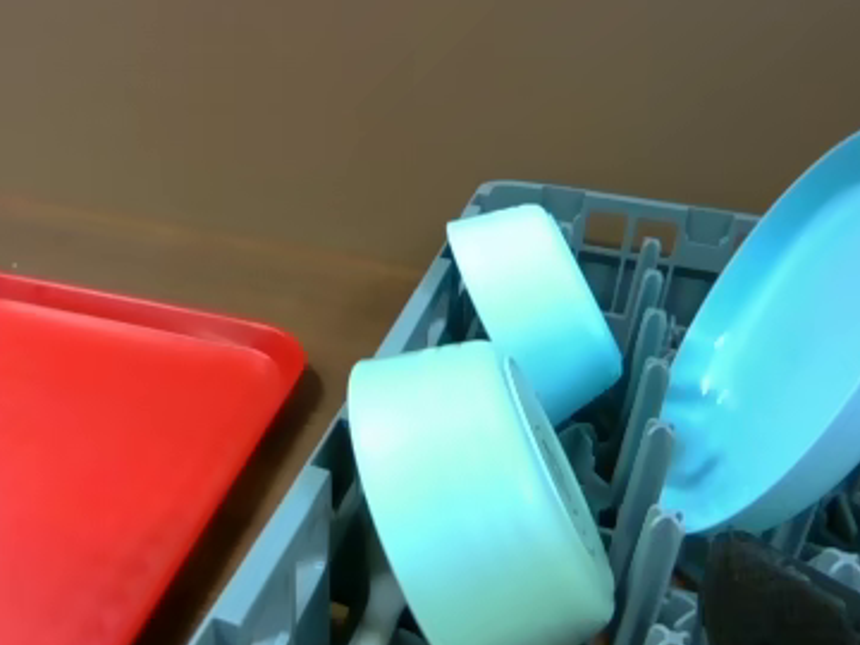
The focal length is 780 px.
1. From the tips of the fingers, how far is it to the light blue bowl at (815, 333)? Use inches.
My estimate: 12.8 in.
